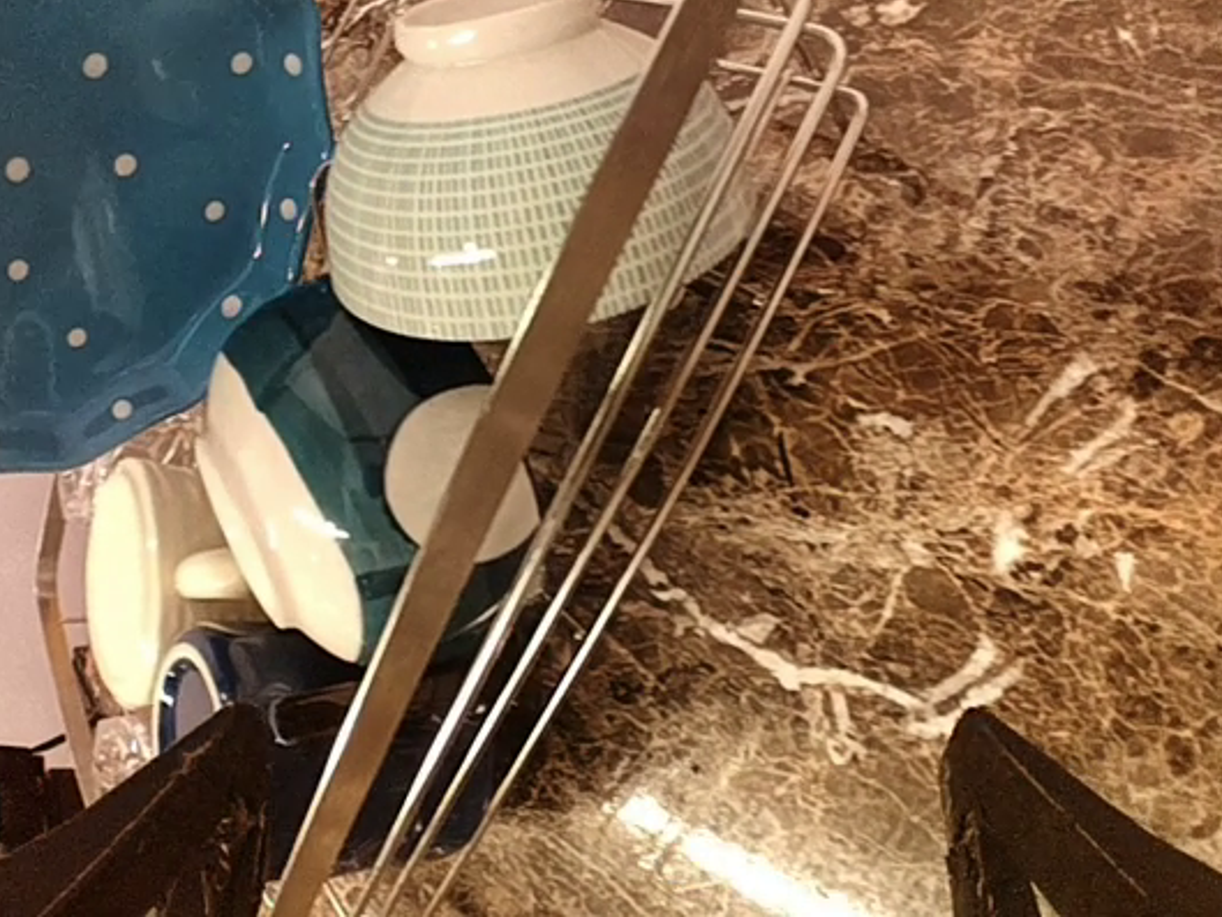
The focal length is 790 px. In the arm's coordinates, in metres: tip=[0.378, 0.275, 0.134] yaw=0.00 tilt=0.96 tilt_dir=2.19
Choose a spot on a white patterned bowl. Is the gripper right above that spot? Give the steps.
White patterned bowl: at (465, 165)
Spot straight below the gripper: (911, 667)
Gap right in the image ≈ -0.041 m
Gap up in the image ≈ 0.104 m
Image right, in the arm's axes = (cos(yaw), sin(yaw)) = (cos(0.00), sin(0.00)) = (1.000, 0.000)
Image up, in the arm's axes = (-sin(yaw), cos(yaw)) = (0.000, 1.000)
Move = gap right · image right + gap up · image up = -0.041 · (1.000, 0.000) + 0.104 · (0.000, 1.000) = (-0.041, 0.104) m
Target = tip + move = (0.378, 0.275) + (-0.041, 0.104) = (0.337, 0.379) m
Length of the move = √((-0.041)² + 0.104²) = 0.112 m
Lined up (within 0.02 m)? 0.112 ≥ 0.02, so no
